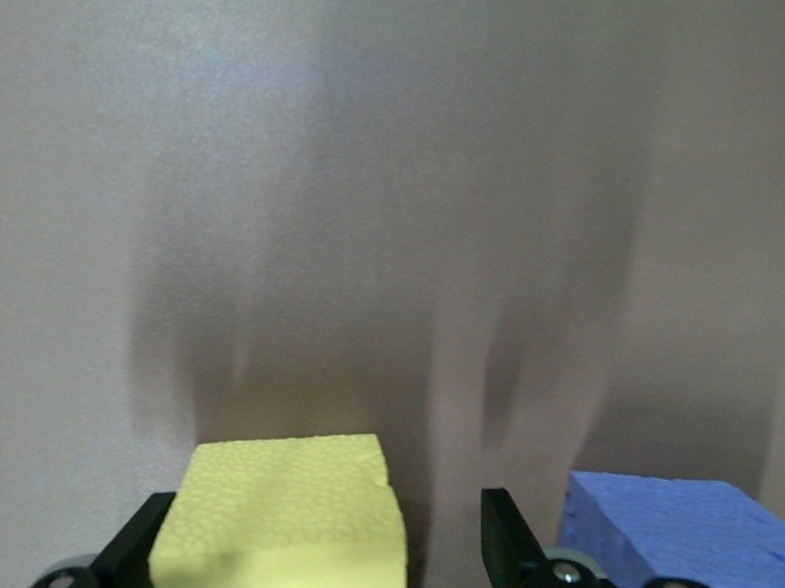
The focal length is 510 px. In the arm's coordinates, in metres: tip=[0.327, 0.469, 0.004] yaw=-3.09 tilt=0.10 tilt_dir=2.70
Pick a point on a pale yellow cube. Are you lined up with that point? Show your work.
Pale yellow cube: at (284, 527)
Going straight down, the gripper lands at: (331, 496)
Error right in the picture ≈ -0.012 m
Error up in the picture ≈ 0.016 m (as if seen from straight overhead; perspective puts the point's pixel below the landing spot)
Picture right, in the arm's axes = (cos(yaw), sin(yaw)) = (cos(-3.09), sin(-3.09)) = (-0.999, -0.052)
Picture up, in the arm's axes = (-sin(yaw), cos(yaw)) = (0.052, -0.999)
Move = error right × picture right + error up × picture up = -0.012 × (-0.999, -0.052) + 0.016 × (0.052, -0.999) = (0.013, -0.015) m
Target = tip + move = (0.327, 0.469) + (0.013, -0.015) = (0.340, 0.454) m
Distance to move = √(0.013² + (-0.015)²) = 0.01985 m
Lined up (within 0.02 m)? 0.01985 < 0.02, so yes
